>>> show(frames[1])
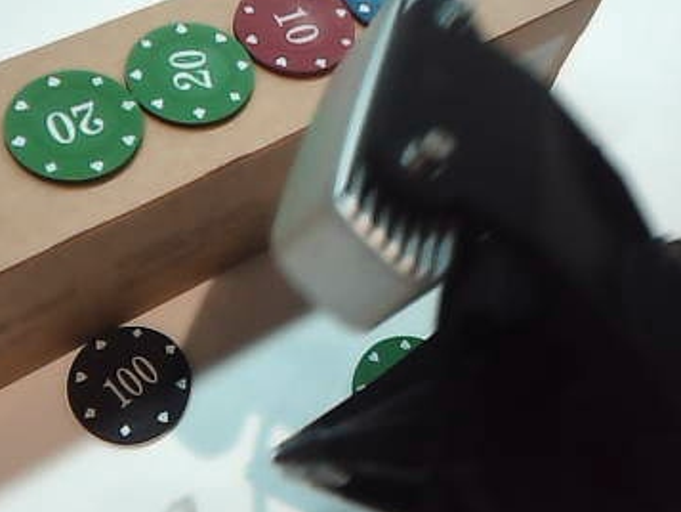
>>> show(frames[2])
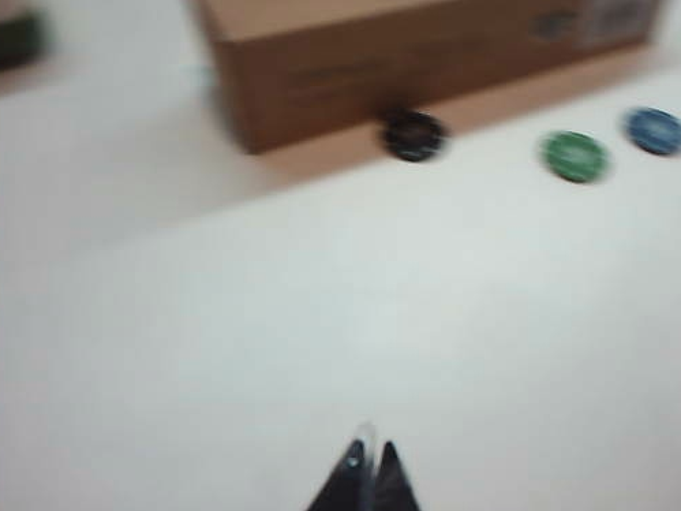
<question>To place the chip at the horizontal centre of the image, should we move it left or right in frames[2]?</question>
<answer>Left</answer>
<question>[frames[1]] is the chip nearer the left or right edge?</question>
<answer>Left</answer>
